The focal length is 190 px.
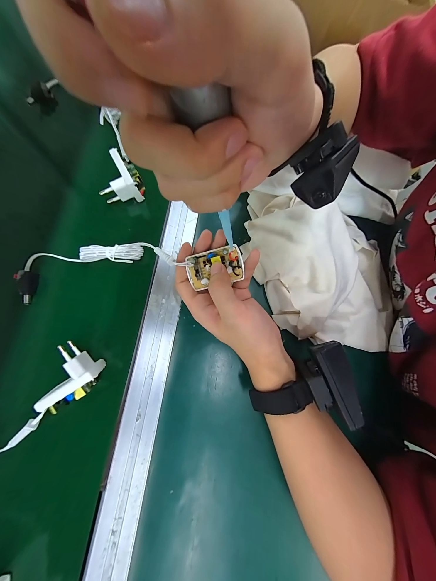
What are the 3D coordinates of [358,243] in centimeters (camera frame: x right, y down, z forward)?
(18.7, -6.3, 25.7)

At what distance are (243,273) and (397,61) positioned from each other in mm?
230

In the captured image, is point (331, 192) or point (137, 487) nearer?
point (331, 192)

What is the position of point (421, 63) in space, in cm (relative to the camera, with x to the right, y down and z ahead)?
(16.6, -18.6, 15.8)

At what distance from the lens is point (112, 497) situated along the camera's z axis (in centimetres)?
20.1

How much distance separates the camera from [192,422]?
0.736ft

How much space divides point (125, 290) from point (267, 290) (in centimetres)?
20.8

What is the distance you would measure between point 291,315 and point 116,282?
0.253 metres

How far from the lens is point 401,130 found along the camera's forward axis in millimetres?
198

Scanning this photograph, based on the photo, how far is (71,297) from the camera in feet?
0.875

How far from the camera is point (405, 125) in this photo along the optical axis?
19.1 centimetres

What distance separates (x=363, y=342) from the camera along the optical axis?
0.824ft

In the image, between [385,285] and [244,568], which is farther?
[385,285]

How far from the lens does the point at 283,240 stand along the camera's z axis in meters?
0.215

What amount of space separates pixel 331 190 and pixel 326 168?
0.016m

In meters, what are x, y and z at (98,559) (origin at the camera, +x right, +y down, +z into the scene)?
(-0.116, 0.262, 0.188)

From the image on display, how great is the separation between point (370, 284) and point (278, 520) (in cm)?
30.3

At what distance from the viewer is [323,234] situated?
0.677 ft

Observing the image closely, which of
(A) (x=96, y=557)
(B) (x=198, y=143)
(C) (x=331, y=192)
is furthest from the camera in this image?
(A) (x=96, y=557)

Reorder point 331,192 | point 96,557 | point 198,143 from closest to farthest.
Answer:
point 198,143 < point 331,192 < point 96,557

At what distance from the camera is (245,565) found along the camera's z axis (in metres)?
0.206

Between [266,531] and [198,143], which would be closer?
[198,143]

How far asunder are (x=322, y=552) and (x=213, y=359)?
0.184m
